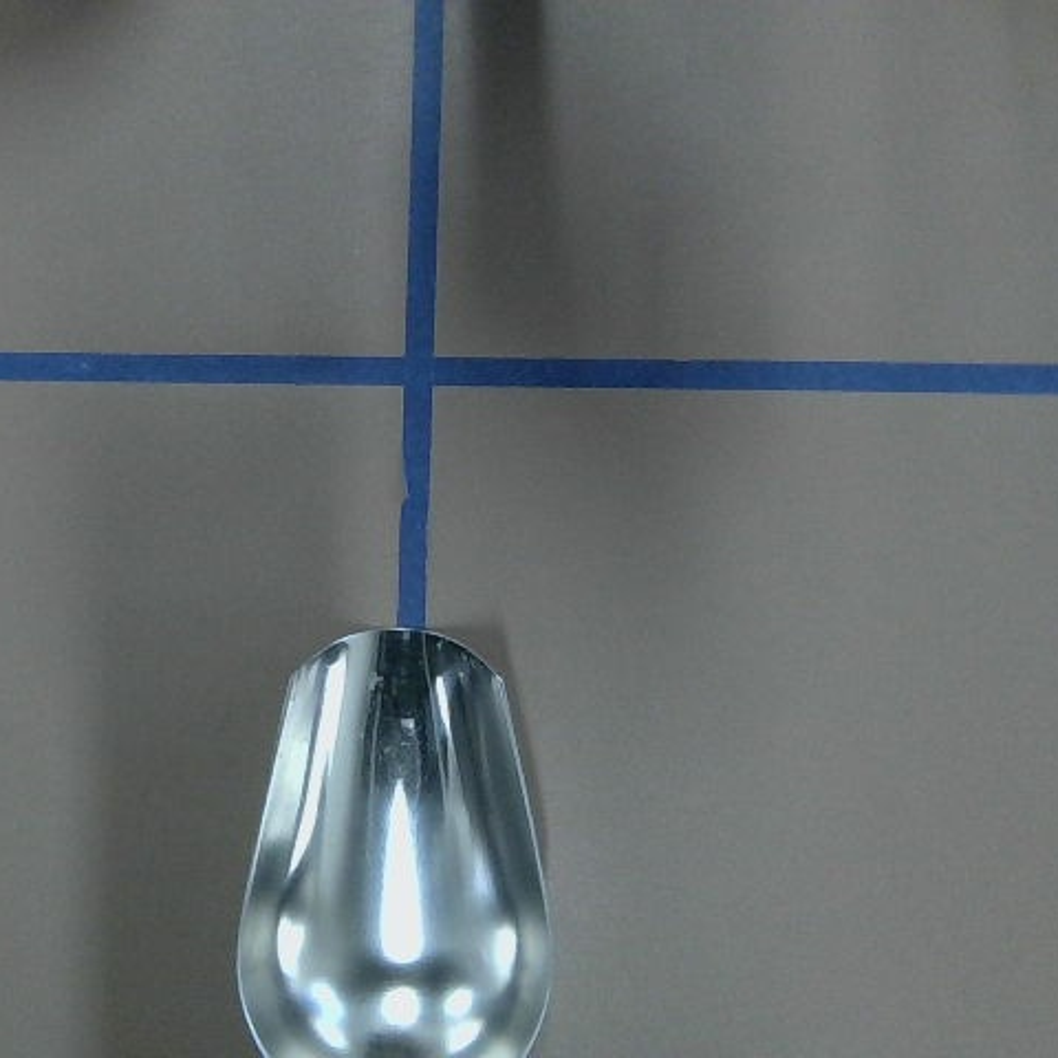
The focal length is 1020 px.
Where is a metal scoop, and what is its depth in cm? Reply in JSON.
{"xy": [393, 926], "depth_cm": 32.9}
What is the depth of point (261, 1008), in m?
0.335
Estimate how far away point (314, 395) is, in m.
0.359
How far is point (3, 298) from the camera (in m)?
0.366
